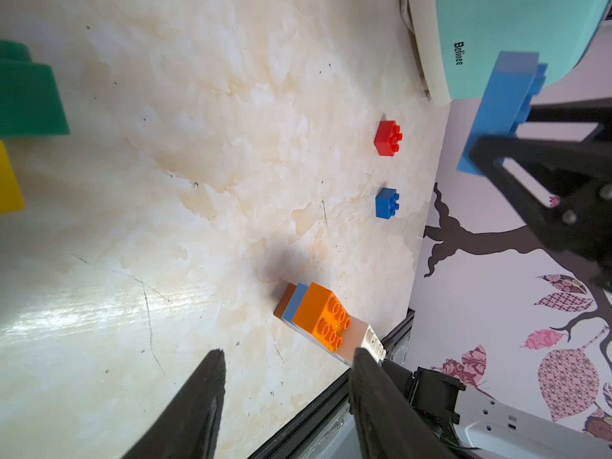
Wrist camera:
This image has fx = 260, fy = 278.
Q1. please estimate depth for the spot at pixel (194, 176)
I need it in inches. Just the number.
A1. 5.5

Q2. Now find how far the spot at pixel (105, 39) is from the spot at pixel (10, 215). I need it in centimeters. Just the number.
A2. 7.4

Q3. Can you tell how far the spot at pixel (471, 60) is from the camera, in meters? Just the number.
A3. 0.382

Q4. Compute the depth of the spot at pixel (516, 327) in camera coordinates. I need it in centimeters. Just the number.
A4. 64.8

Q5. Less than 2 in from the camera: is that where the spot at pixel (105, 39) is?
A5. no

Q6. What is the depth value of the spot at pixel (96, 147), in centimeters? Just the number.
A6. 10.2

